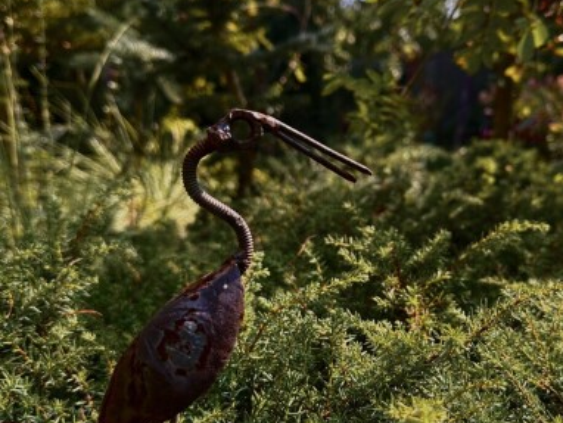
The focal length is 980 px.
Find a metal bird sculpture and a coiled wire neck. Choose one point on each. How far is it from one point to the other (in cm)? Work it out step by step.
Metal bird sculpture: pixel (192, 339), depth ≈ 73.1 cm
Coiled wire neck: pixel (208, 199), depth ≈ 79.7 cm
Difference in the image plane ≈ 10.7 cm
Depth difference = 79.7 - 73.1 = 6.6 cm
Straight-line distance = √(difference in the image plane² + depth difference²) = √(10.7² + 6.6²) = 12.6 cm
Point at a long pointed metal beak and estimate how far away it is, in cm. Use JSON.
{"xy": [301, 143], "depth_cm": 86.0}
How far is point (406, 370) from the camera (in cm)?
93.5
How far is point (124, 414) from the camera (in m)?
0.733
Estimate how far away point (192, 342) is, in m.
0.731
